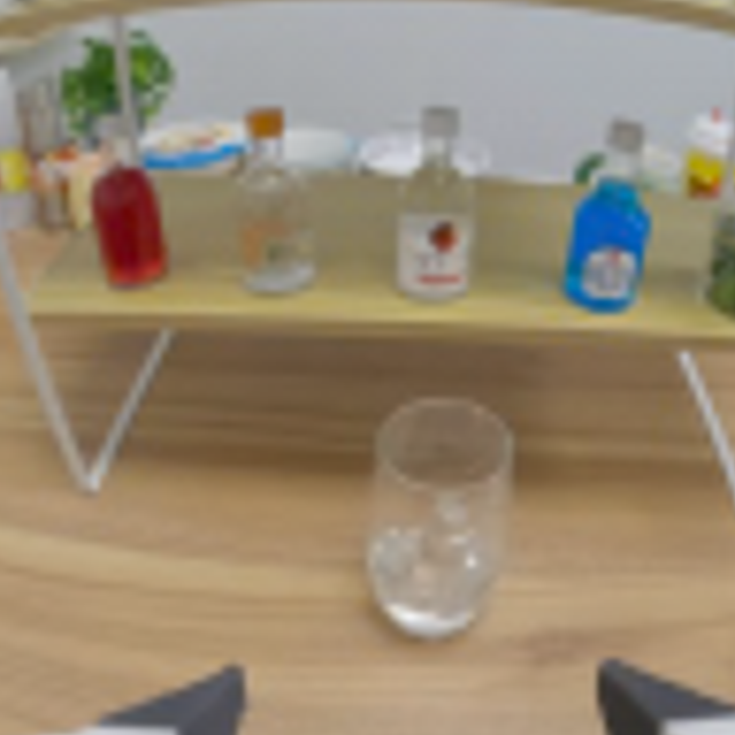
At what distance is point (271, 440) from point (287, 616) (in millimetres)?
155

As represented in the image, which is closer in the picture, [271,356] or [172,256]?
[172,256]

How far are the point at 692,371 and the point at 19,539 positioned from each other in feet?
1.838

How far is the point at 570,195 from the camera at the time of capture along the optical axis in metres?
0.466

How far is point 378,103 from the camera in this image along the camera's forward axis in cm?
204.1

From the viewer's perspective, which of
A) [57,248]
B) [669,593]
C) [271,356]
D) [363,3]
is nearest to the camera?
[669,593]

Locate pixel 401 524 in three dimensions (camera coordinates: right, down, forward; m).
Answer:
(0.015, 0.071, 0.297)

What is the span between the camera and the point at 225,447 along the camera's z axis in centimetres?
49.2

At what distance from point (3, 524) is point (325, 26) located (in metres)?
1.885

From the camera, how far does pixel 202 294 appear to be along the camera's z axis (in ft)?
1.179

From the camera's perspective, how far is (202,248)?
15.90 inches

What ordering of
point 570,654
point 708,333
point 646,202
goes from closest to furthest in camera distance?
point 708,333
point 570,654
point 646,202

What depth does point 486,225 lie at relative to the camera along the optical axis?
42.1cm

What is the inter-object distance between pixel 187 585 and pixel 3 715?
149 mm

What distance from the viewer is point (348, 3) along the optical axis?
184.6 cm

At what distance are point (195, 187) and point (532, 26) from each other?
68.54 inches

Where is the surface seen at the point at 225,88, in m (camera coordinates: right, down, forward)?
(-0.477, -0.918, 2.044)

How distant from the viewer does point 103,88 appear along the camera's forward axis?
1.352m

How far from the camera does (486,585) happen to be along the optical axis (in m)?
0.334

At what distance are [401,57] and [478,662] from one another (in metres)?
1.952

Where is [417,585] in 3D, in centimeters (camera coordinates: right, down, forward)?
(2.4, 10.8, 31.9)

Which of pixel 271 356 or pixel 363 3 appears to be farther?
pixel 363 3

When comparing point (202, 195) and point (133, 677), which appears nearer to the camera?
point (133, 677)
